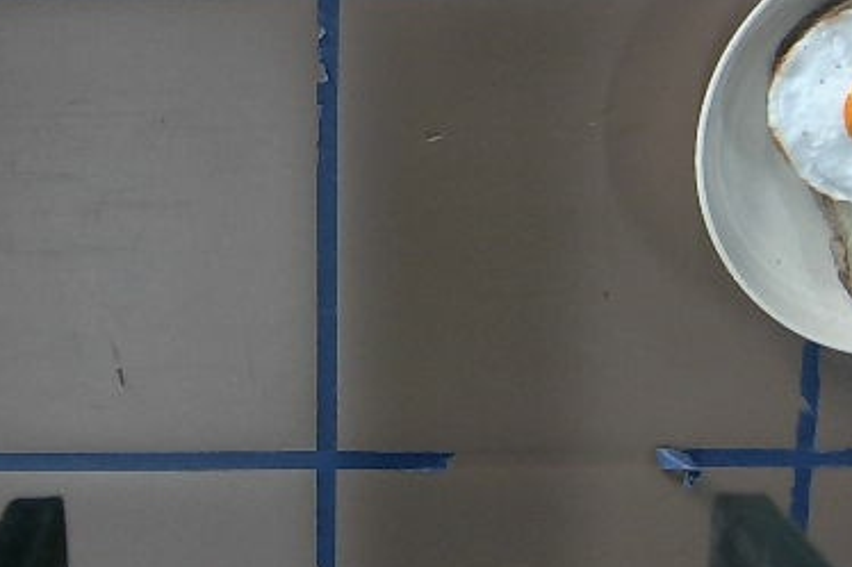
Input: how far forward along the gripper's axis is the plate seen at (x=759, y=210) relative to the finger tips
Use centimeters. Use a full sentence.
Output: Along the tool axis, the plate seen at (x=759, y=210) sits beyond the tool tip by 34.2 centimeters.
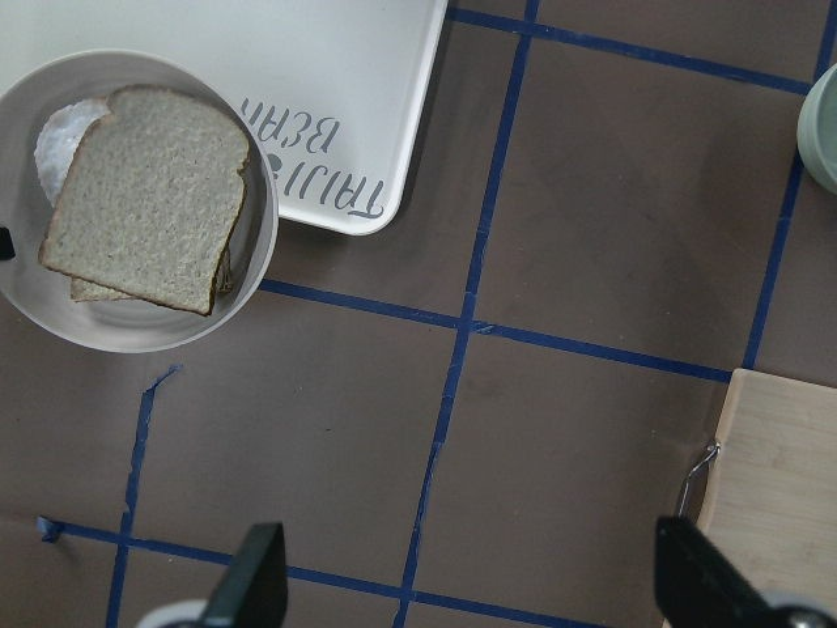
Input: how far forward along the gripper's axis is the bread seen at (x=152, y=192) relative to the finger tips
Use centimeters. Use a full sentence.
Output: Along the tool axis, the bread seen at (x=152, y=192) sits beyond the tool tip by 22.9 centimeters.
